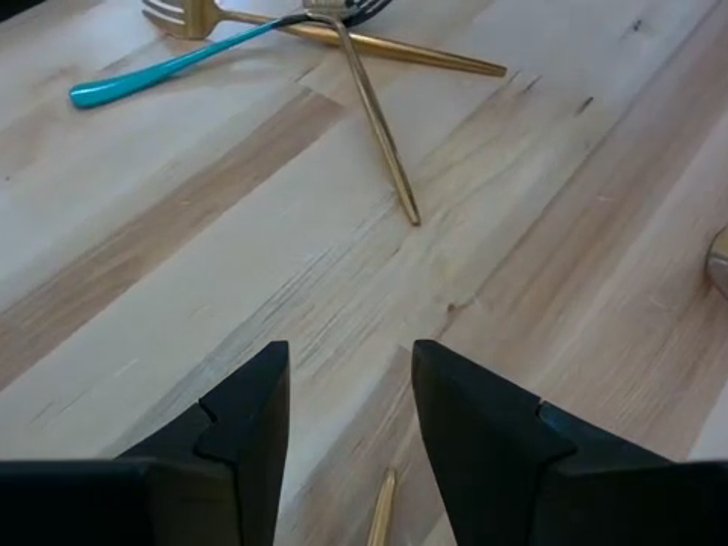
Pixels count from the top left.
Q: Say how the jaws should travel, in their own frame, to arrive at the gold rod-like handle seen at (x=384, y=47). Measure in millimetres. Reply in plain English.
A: Getting the fingertips onto the gold rod-like handle seen at (x=384, y=47) requires moving 30mm right, 81mm up and 188mm forward.
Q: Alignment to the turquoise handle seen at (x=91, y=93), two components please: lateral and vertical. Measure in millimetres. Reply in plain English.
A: Aligning the claw with the turquoise handle seen at (x=91, y=93) in the gripper's frame takes 122mm left and 59mm up.
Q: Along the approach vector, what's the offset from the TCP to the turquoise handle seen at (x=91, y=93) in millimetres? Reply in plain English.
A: In the gripper's forward direction, the gap from the tips to the turquoise handle seen at (x=91, y=93) measures 173mm.
